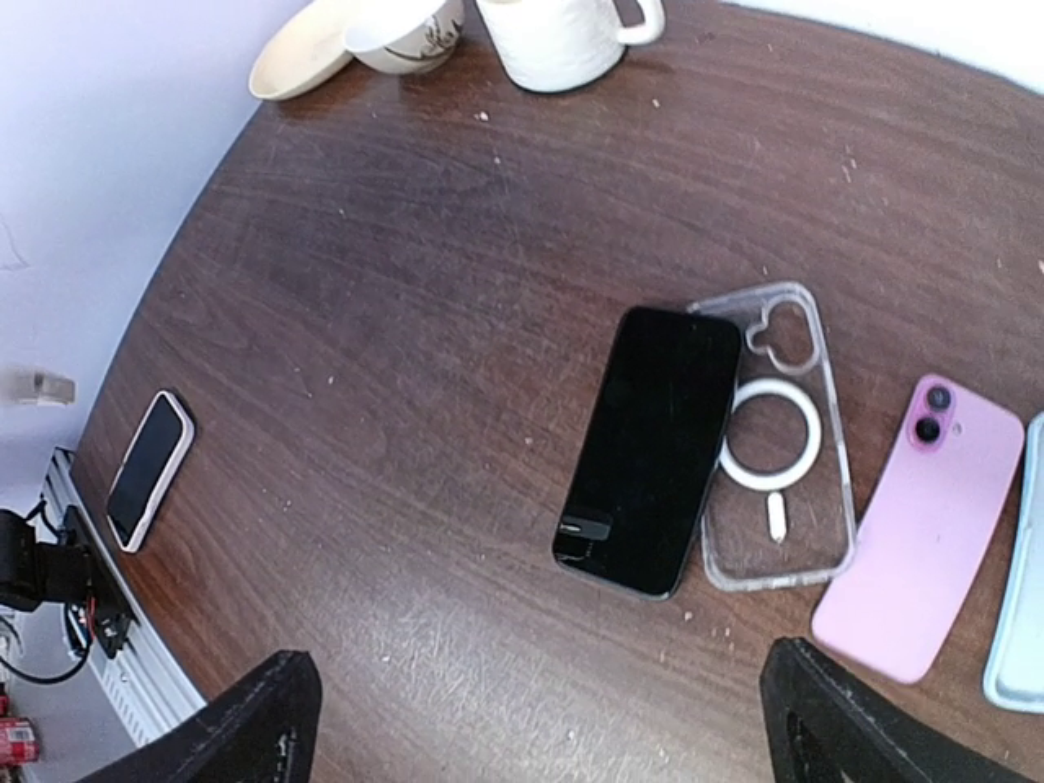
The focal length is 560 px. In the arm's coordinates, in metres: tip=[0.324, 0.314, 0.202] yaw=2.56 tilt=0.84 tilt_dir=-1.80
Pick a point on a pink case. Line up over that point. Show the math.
Pink case: at (886, 612)
Going straight down, the gripper lands at: (673, 617)
Gap right in the picture ≈ 0.107 m
Gap up in the picture ≈ -0.008 m
Picture right, in the arm's axes = (cos(yaw), sin(yaw)) = (cos(2.56), sin(2.56)) = (-0.836, 0.549)
Picture up, in the arm's axes = (-sin(yaw), cos(yaw)) = (-0.549, -0.836)
Move = gap right × picture right + gap up × picture up = 0.107 × (-0.836, 0.549) + (-0.008) × (-0.549, -0.836) = (-0.085, 0.065) m
New position = tip + move = (0.324, 0.314) + (-0.085, 0.065) = (0.239, 0.379) m
Distance to move = √((-0.085)² + 0.065²) = 0.107 m
Lined up to begin with (within 0.02 m)? 0.107 ≥ 0.02, so no
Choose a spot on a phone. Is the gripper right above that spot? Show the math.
Phone: at (650, 449)
Going straight down, the gripper lands at: (673, 617)
Gap right in the picture ≈ -0.006 m
Gap up in the picture ≈ 0.085 m
Picture right, in the arm's axes = (cos(yaw), sin(yaw)) = (cos(2.56), sin(2.56)) = (-0.836, 0.549)
Picture up, in the arm's axes = (-sin(yaw), cos(yaw)) = (-0.549, -0.836)
Move = gap right × picture right + gap up × picture up = -0.006 × (-0.836, 0.549) + 0.085 × (-0.549, -0.836) = (-0.042, -0.074) m
New position = tip + move = (0.324, 0.314) + (-0.042, -0.074) = (0.282, 0.240) m
Distance to move = √((-0.042)² + (-0.074)²) = 0.085 m
Lined up (within 0.02 m)? 0.085 ≥ 0.02, so no
